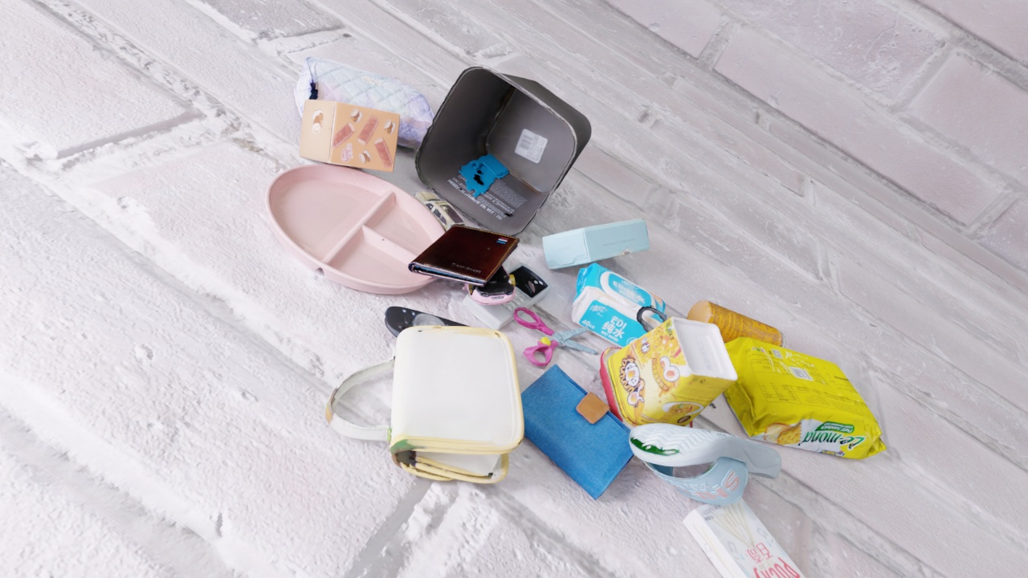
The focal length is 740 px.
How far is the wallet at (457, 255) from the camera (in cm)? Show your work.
Opposite edges: (408, 269), (519, 240)
Physical size parallel to the image plane: about 13.6 cm
Apparent size = sqrt((519 - 408)^2 + (269 - 240)^2) = 115 px
Depth = focal length * physical size / apparent size = 740 * 13.6 / 115 = 87.5 cm
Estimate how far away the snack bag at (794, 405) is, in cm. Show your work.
Opposite edges: (723, 393), (881, 430)
Physical size parallel to the image plane: about 22.9 cm
Apparent size = sqrt((881 - 723)^2 + (430 - 393)^2) = 162 px
Depth = focal length * physical size / apparent size = 740 * 22.9 / 162 = 104.6 cm
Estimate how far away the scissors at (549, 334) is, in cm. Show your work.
Opposite edges: (523, 353), (599, 353)
Physical size parallel to the image plane: about 9.4 cm
Apparent size = 599 - 523 = 76 px
Depth = focal length * physical size / apparent size = 740 * 9.4 / 76 = 91.5 cm
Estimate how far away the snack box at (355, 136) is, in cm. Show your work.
Opposite edges: (301, 127), (397, 143)
Physical size parallel to the image plane: about 12.7 cm
Apparent size = sqrt((397 - 301)^2 + (143 - 127)^2) = 97 px
Depth = focal length * physical size / apparent size = 740 * 12.7 / 97 = 96.9 cm
